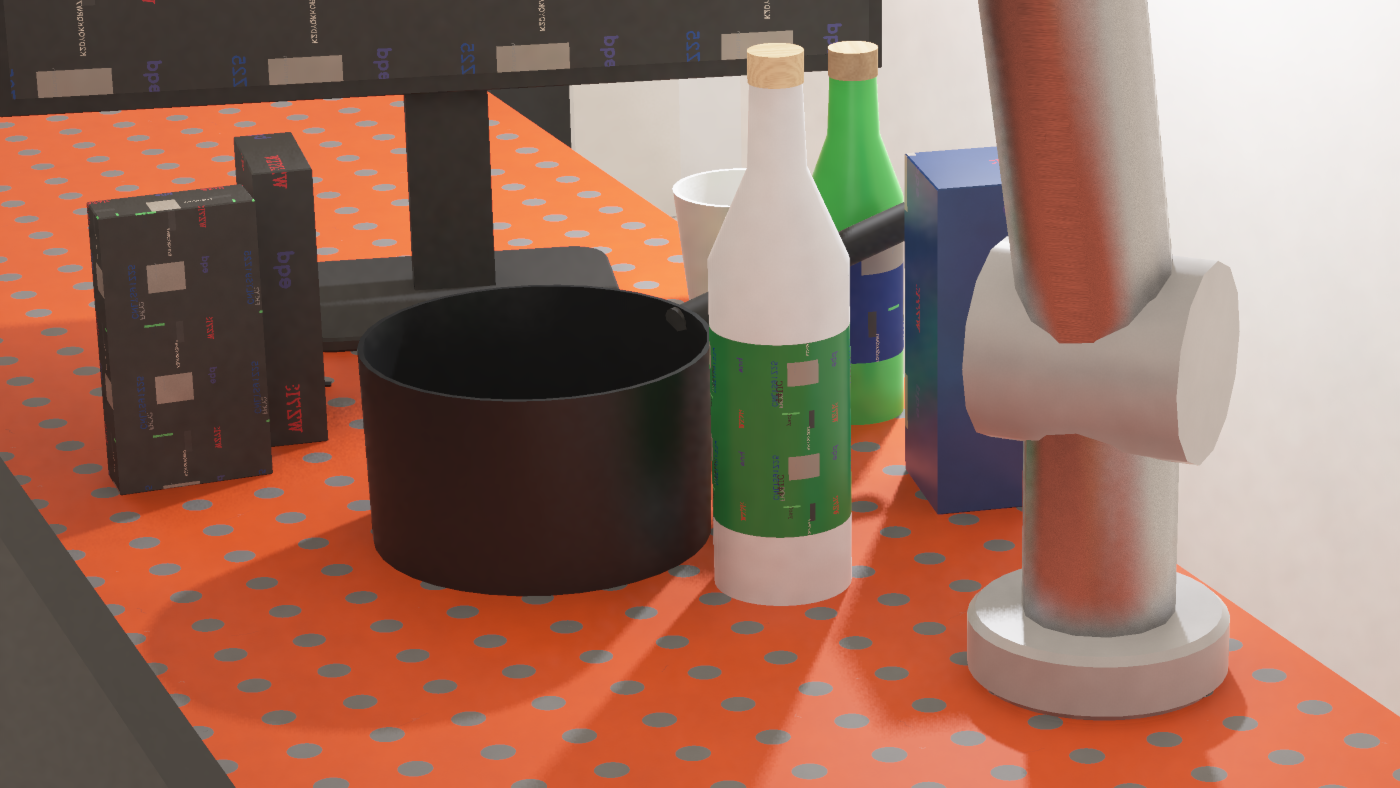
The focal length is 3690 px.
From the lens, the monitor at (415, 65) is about 244 cm away.
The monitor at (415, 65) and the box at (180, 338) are 35 cm apart.
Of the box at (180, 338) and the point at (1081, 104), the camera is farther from the box at (180, 338).
